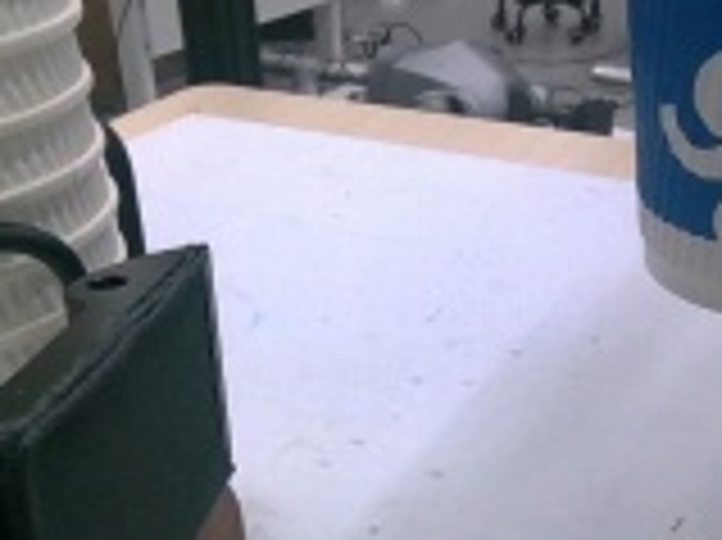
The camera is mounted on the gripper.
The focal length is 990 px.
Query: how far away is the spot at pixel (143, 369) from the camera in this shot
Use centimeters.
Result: ~8.8 centimeters
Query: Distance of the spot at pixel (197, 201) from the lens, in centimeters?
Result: ~54.7 centimeters
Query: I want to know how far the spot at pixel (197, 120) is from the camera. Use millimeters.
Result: ~680 millimeters
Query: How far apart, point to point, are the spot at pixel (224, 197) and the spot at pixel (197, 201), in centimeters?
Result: ~1.4 centimeters
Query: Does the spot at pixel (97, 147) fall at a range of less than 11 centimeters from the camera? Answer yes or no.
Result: no
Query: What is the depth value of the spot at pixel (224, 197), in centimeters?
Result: ~54.9 centimeters
